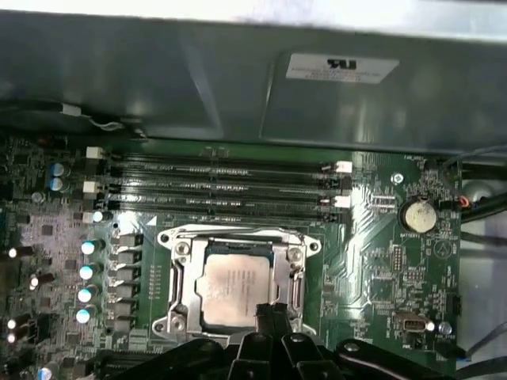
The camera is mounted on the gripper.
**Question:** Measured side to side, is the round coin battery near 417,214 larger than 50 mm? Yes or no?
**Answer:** No.

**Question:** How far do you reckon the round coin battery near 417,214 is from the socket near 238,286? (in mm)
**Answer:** 123

